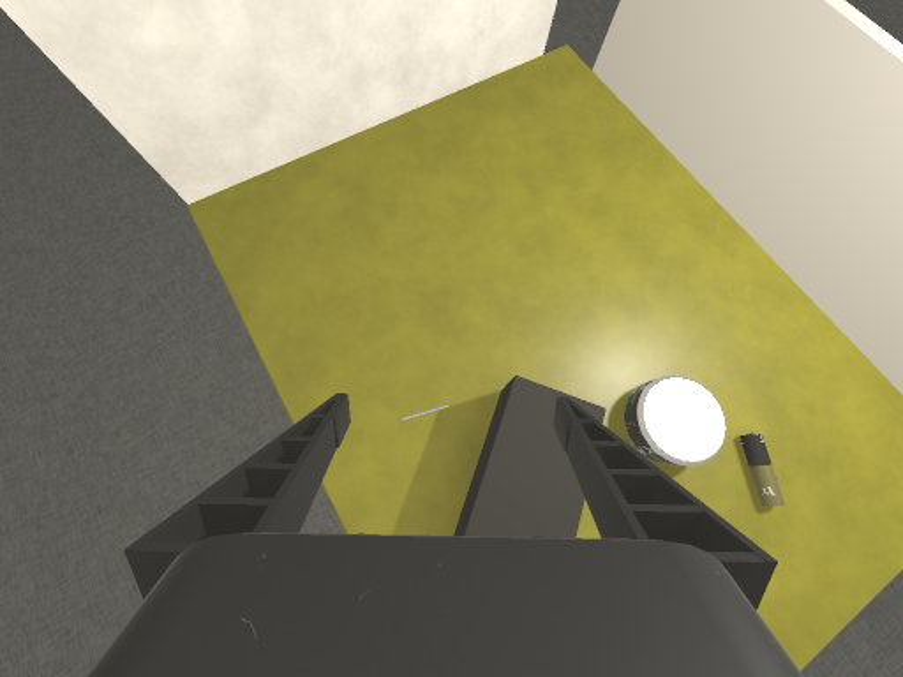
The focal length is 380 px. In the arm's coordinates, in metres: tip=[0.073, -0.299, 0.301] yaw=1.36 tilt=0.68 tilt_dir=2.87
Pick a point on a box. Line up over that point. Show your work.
Box: pixel (524, 469)
Going straight down, the gripper lands at: (441, 441)
Gap right in the image ≈ 0.065 m
Gap up in the image ≈ -0.025 m
Image right, in the arm's axes = (cos(yaw), sin(yaw)) = (cos(1.36), sin(1.36)) = (0.209, 0.978)
Image up, in the arm's axes = (-sin(yaw), cos(yaw)) = (-0.978, 0.209)
Move = gap right · image right + gap up · image up = 0.065 · (0.209, 0.978) + (-0.025) · (-0.978, 0.209) = (0.038, 0.058) m
Goal = tip + move = (0.073, -0.299) + (0.038, 0.058) = (0.111, -0.241) m
Length of the move = √(0.038² + 0.058²) = 0.069 m
Lined up before moving (within 0.02 m)? 0.069 ≥ 0.02, so no
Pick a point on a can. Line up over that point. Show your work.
Can: pixel (676, 422)
Going straight down, the gripper lands at: (441, 441)
Gap right in the image ≈ 0.218 m
Gap up in the image ≈ 0.018 m
Image right, in the arm's axes = (cos(yaw), sin(yaw)) = (cos(1.36), sin(1.36)) = (0.209, 0.978)
Image up, in the arm's axes = (-sin(yaw), cos(yaw)) = (-0.978, 0.209)
Move = gap right · image right + gap up · image up = 0.218 · (0.209, 0.978) + 0.018 · (-0.978, 0.209) = (0.028, 0.217) m
Goal = tip + move = (0.073, -0.299) + (0.028, 0.217) = (0.101, -0.082) m
Length of the move = √(0.028² + 0.217²) = 0.219 m
Lined up before moving (within 0.02 m)? 0.219 ≥ 0.02, so no
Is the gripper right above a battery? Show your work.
Battery: pixel (762, 469)
Going straight down, the gripper lands at: (441, 441)
Gap right in the image ≈ 0.307 m
Gap up in the image ≈ -0.023 m
Image right, in the arm's axes = (cos(yaw), sin(yaw)) = (cos(1.36), sin(1.36)) = (0.209, 0.978)
Image up, in the arm's axes = (-sin(yaw), cos(yaw)) = (-0.978, 0.209)
Move = gap right · image right + gap up · image up = 0.307 · (0.209, 0.978) + (-0.023) · (-0.978, 0.209) = (0.087, 0.295) m
Goal = tip + move = (0.073, -0.299) + (0.087, 0.295) = (0.160, -0.004) m
Length of the move = √(0.087² + 0.295²) = 0.308 m
Lined up (within 0.02 m)? 0.308 ≥ 0.02, so no
